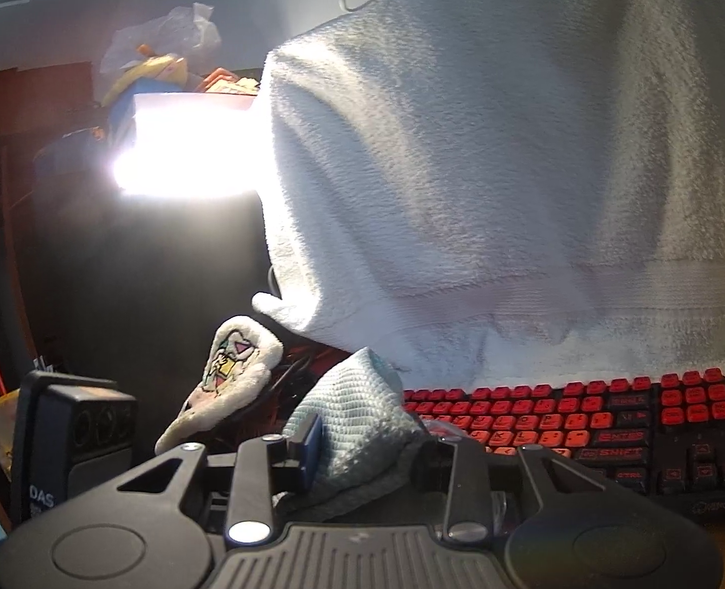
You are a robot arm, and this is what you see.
Give me the depth of the surface at (194, 412). [inches] Reply in plain English.

The camera is separated from the surface at (194, 412) by 11.1in.

Give me the depth of the surface at (61, 482). [inches] Reply in plain English.

The camera is separated from the surface at (61, 482) by 4.0in.

Give me the depth of the surface at (365, 322). [inches] Reply in plain English.

The camera is separated from the surface at (365, 322) by 14.9in.

Give me the depth of the surface at (122, 559). [inches] Reply in plain English.

The camera is separated from the surface at (122, 559) by 1.5in.

Give me the depth of the surface at (372, 337). [inches] Reply in plain English.

The camera is separated from the surface at (372, 337) by 15.0in.

Give me the depth of the surface at (472, 81). [inches] Reply in plain English.

The camera is separated from the surface at (472, 81) by 10.1in.

What's the straight distance from the surface at (194, 412) over to the surface at (61, 482) (inches)? Reply in plain English.

As the crow flies, the surface at (194, 412) to the surface at (61, 482) is 7.2in.

